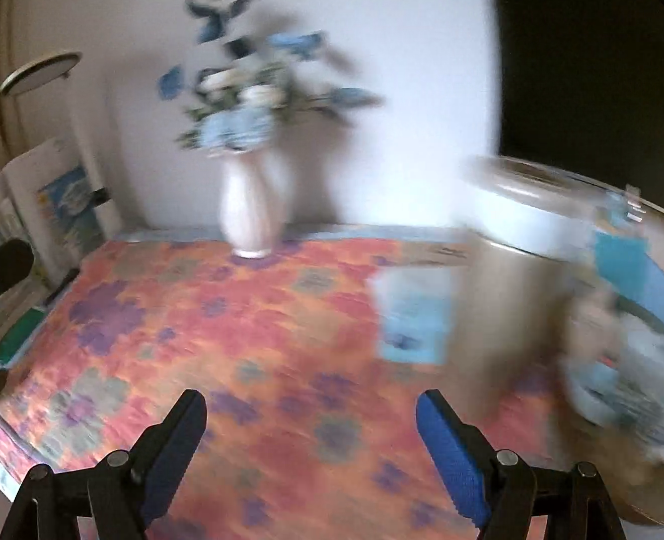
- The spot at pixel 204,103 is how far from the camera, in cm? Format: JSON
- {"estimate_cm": 40.2}
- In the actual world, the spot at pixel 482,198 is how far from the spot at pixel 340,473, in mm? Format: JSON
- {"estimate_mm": 203}
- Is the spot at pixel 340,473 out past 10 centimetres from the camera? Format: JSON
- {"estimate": true}
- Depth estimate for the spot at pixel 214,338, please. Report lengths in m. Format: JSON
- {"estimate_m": 0.319}
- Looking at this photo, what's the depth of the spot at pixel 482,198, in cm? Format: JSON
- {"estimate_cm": 13.3}
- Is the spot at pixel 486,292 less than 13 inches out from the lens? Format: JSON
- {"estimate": true}
